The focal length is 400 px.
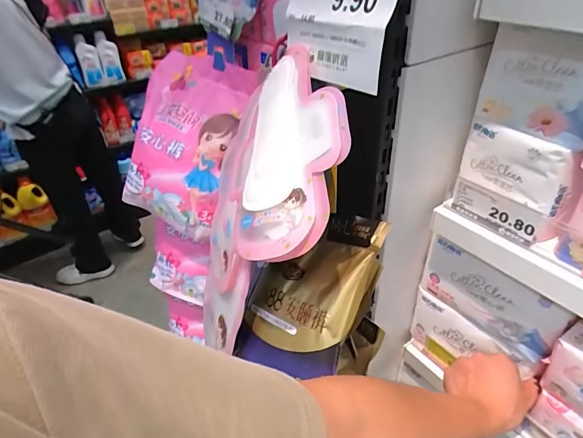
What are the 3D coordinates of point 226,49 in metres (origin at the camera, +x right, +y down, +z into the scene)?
(-0.087, -0.224, 0.531)

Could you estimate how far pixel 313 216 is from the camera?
1.096ft

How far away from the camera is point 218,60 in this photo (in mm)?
532

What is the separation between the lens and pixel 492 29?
36.3cm

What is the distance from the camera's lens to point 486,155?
15.94 inches

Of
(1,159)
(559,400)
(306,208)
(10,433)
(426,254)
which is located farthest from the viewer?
(1,159)

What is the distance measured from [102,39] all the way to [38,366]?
183.0 cm

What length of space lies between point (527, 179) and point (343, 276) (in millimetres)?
196

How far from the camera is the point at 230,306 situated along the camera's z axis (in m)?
0.491

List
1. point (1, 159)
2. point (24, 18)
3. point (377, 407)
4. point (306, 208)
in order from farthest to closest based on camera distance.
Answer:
1. point (1, 159)
2. point (24, 18)
3. point (306, 208)
4. point (377, 407)

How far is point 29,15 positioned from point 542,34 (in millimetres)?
1469

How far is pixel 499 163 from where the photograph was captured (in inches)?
15.52

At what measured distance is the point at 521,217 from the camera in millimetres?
387

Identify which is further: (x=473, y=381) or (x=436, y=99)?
(x=473, y=381)

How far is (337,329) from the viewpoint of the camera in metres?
0.400

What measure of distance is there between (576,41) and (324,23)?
198 millimetres

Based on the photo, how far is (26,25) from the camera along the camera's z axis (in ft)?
4.093

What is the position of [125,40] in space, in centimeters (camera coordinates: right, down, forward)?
(-66.0, -71.1, 159.1)

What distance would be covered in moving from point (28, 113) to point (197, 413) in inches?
57.12

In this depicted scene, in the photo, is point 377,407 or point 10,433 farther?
point 377,407

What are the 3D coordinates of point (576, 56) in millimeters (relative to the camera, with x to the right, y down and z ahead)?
(224, -128, 315)

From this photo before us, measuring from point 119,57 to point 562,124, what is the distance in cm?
180.0

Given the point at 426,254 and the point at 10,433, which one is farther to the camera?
the point at 426,254
